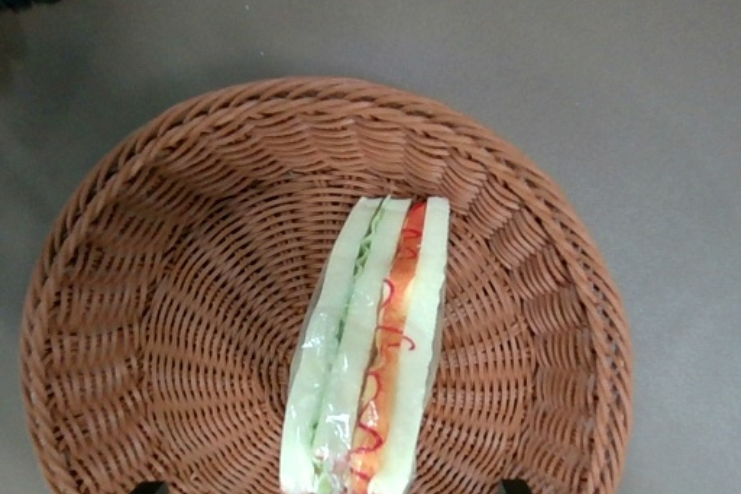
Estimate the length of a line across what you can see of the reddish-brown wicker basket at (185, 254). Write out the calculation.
True size ≈ 28.8 cm
Edges: (22, 364), (628, 364)
Size in pixels = 628 − 22 = 606 px
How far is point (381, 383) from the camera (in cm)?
20.7
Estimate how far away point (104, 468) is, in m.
0.298
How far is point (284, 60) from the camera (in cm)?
29.1
